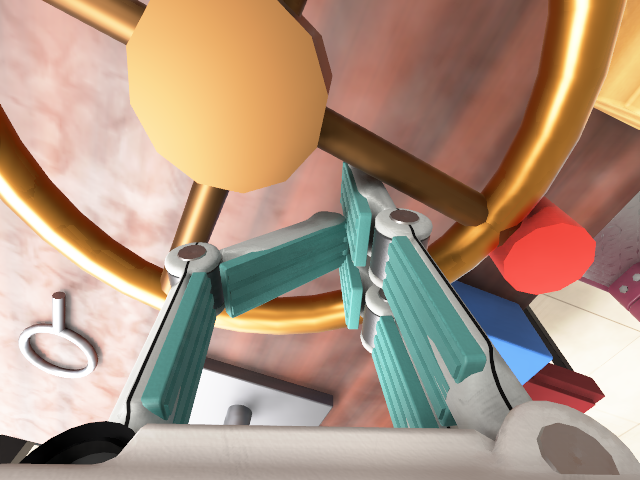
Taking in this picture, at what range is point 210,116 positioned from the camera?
84mm

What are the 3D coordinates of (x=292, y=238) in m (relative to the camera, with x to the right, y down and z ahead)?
(-0.009, 0.000, 0.106)

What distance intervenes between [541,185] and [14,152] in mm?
168

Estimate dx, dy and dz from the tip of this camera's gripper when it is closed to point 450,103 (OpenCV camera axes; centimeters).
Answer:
(8.5, -8.4, 8.9)

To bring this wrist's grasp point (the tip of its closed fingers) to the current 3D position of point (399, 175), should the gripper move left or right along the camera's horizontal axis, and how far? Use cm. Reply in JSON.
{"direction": "right", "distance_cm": 2.6}

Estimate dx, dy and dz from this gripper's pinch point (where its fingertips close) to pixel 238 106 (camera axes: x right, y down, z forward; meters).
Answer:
(-0.018, -0.028, -0.048)

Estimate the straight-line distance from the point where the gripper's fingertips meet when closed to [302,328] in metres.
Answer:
0.041

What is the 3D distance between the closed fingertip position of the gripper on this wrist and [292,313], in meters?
0.036

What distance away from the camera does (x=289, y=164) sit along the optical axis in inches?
3.49

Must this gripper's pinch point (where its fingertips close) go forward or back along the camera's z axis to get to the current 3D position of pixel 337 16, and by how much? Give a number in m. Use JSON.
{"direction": "forward", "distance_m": 0.069}

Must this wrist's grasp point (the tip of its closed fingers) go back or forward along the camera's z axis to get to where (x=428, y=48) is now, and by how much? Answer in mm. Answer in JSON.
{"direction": "forward", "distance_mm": 74}

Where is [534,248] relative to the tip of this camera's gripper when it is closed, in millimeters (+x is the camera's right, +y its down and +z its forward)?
(70, 7, -21)

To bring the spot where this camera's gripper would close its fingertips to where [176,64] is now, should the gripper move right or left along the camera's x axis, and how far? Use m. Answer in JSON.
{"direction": "left", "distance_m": 0.031}

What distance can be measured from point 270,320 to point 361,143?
0.257 ft

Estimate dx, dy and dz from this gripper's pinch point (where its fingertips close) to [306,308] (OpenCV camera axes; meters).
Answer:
(-0.004, 0.031, 0.008)

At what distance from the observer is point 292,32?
2.90 inches

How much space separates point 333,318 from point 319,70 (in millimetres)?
91

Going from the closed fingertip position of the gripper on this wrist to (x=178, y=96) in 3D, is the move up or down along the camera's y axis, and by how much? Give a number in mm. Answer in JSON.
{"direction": "up", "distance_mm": 30}

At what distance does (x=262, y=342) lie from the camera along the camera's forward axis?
1.126 ft

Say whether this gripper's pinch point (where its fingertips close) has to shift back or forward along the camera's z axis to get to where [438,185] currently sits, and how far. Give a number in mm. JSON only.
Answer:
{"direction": "back", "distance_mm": 23}
